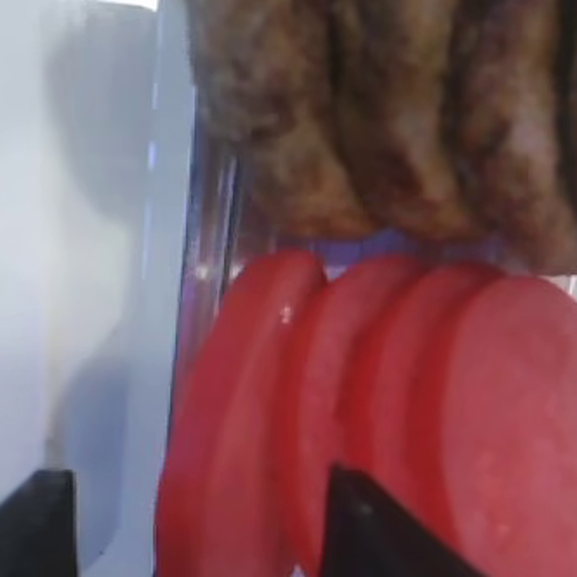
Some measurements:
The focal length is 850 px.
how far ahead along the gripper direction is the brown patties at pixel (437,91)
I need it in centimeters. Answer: 4.2 cm.
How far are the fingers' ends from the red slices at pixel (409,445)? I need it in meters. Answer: 0.054 m.
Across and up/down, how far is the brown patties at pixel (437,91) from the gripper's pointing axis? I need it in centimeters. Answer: Right 3.9 cm, up 5.8 cm.
